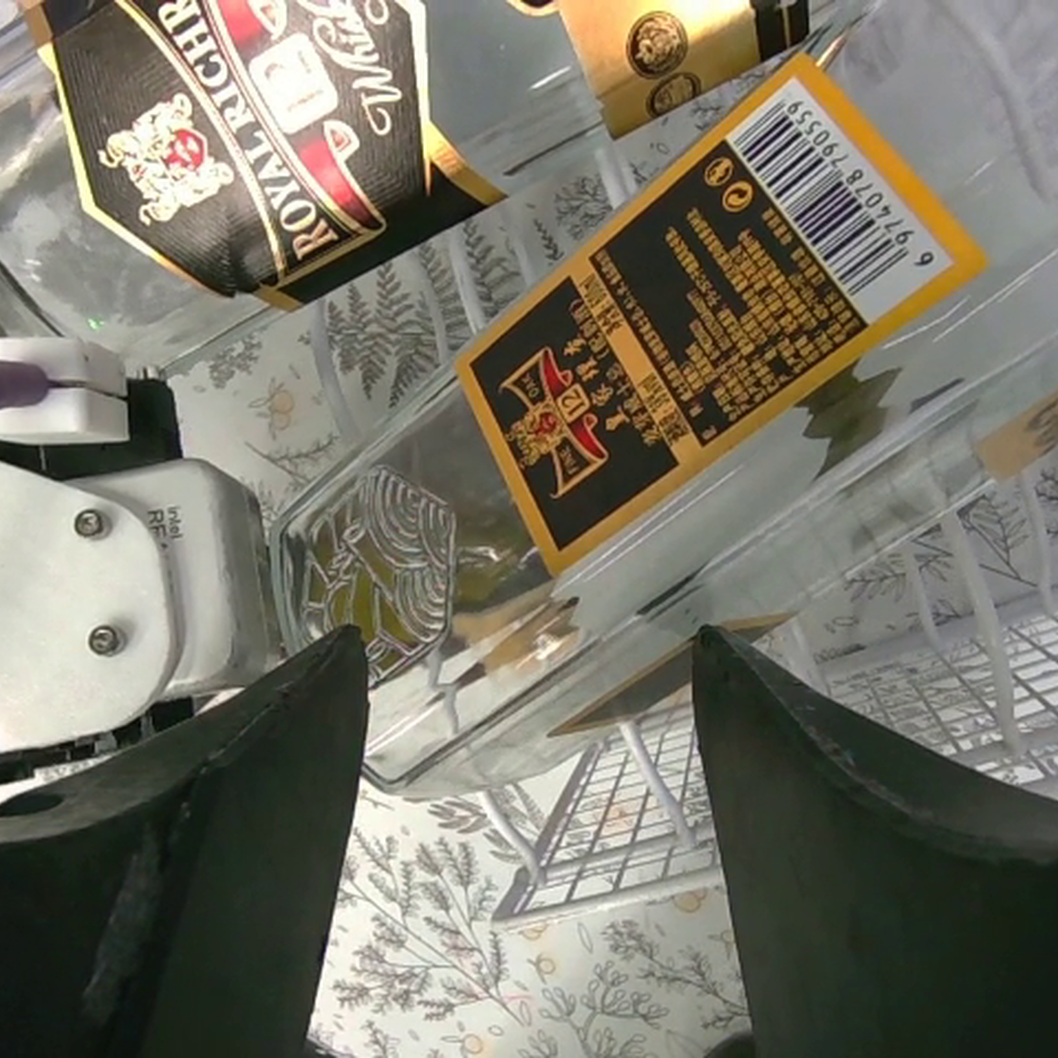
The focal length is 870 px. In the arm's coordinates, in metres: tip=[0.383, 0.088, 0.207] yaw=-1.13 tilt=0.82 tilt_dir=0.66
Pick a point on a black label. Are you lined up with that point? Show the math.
Black label: pixel (254, 137)
Where the gripper would land if lowered straight down: (525, 650)
Offset right in the picture ≈ -0.047 m
Offset up in the picture ≈ 0.088 m
Picture right, in the arm's axes = (cos(yaw), sin(yaw)) = (cos(-1.13), sin(-1.13)) = (0.427, -0.904)
Picture up, in the arm's axes = (-sin(yaw), cos(yaw)) = (0.904, 0.427)
Move = offset right × picture right + offset up × picture up = -0.047 × (0.427, -0.904) + 0.088 × (0.904, 0.427) = (0.059, 0.080) m
Target = tip + move = (0.383, 0.088) + (0.059, 0.080) = (0.442, 0.168) m
Distance to move = √(0.059² + 0.080²) = 0.099 m
Lined up (within 0.02 m)? 0.099 ≥ 0.02, so no
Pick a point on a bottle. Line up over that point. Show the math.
Bottle: pixel (137, 164)
Where the gripper would land if lowered straight down: (525, 650)
Offset right in the picture ≈ -0.069 m
Offset up in the picture ≈ 0.086 m
Picture right, in the arm's axes = (cos(yaw), sin(yaw)) = (cos(-1.13), sin(-1.13)) = (0.427, -0.904)
Picture up, in the arm's axes = (-sin(yaw), cos(yaw)) = (0.904, 0.427)
Move = offset right × picture right + offset up × picture up = -0.069 × (0.427, -0.904) + 0.086 × (0.904, 0.427) = (0.048, 0.099) m
Target = tip + move = (0.383, 0.088) + (0.048, 0.099) = (0.431, 0.187) m
Distance to move = √(0.048² + 0.099²) = 0.110 m
Already lined up (within 0.02 m)? 0.110 ≥ 0.02, so no
